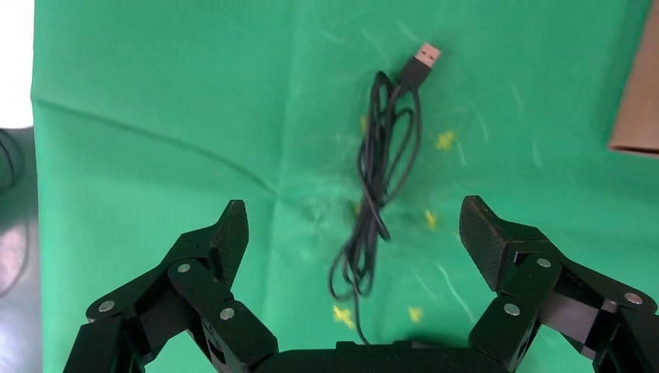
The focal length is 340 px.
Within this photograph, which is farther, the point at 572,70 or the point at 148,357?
the point at 572,70

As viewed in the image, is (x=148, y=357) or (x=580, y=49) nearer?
(x=148, y=357)

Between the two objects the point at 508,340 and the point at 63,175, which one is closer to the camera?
the point at 508,340

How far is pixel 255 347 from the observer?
0.07 metres

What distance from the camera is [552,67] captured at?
23.4cm

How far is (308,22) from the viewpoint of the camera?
0.712 ft

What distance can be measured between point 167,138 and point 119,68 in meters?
0.05

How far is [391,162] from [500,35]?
0.367ft

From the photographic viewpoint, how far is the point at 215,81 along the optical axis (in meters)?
0.22

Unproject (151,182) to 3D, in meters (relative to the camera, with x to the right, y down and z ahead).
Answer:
(-0.123, -0.006, 0.232)

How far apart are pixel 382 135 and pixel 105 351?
19.2 centimetres

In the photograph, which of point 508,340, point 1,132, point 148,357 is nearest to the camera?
point 508,340

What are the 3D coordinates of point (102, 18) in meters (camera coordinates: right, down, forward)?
(-0.142, -0.107, 0.208)

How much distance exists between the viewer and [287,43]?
0.22 m

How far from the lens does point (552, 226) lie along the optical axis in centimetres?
25.8

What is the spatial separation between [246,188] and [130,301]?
0.15m

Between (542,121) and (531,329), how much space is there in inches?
8.21

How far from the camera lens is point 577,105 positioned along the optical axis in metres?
0.24

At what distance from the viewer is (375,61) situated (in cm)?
22.5

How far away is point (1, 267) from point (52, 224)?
0.204ft

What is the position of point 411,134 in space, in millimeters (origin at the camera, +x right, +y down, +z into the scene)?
(56, -39, 236)

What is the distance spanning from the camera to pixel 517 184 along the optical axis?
0.818ft

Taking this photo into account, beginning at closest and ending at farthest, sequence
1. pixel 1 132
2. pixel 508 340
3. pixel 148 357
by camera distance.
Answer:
pixel 508 340 → pixel 148 357 → pixel 1 132
